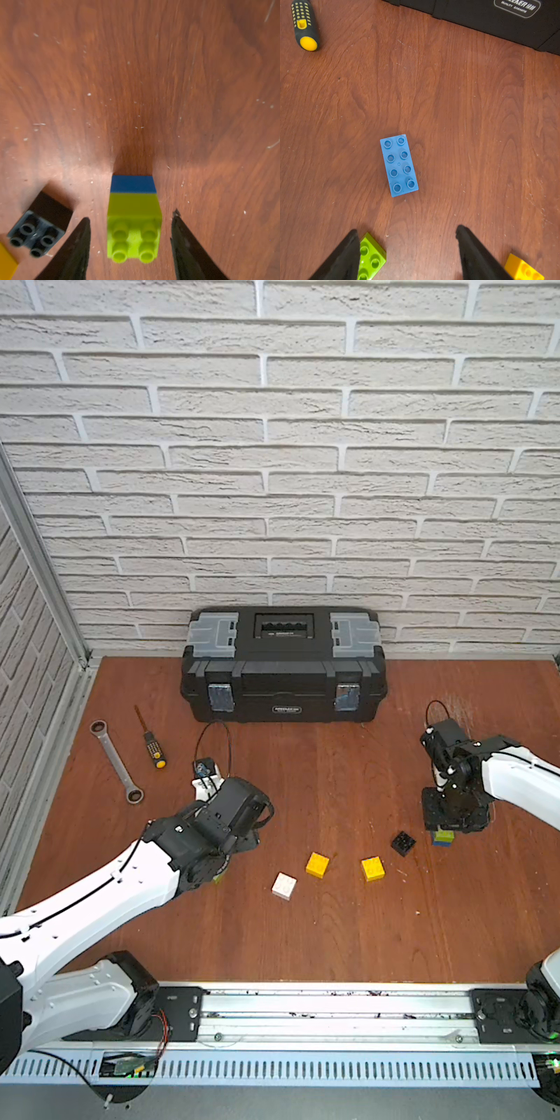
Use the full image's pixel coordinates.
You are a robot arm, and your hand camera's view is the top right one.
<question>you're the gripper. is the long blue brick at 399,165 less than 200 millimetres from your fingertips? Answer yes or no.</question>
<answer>Yes</answer>
